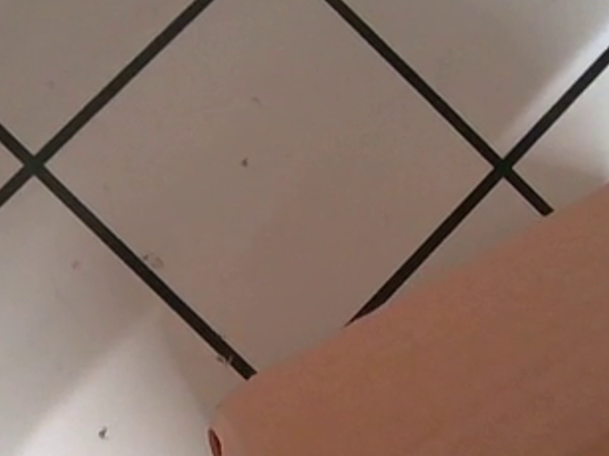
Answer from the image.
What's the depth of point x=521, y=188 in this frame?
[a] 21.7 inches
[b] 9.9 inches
[b] 9.9 inches
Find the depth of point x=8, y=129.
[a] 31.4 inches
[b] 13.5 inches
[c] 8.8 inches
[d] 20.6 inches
[c] 8.8 inches
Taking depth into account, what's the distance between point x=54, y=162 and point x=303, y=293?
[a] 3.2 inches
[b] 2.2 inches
[a] 3.2 inches
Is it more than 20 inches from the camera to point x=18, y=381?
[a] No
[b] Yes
[a] No
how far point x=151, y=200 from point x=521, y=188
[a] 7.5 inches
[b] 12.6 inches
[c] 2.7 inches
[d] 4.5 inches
[d] 4.5 inches
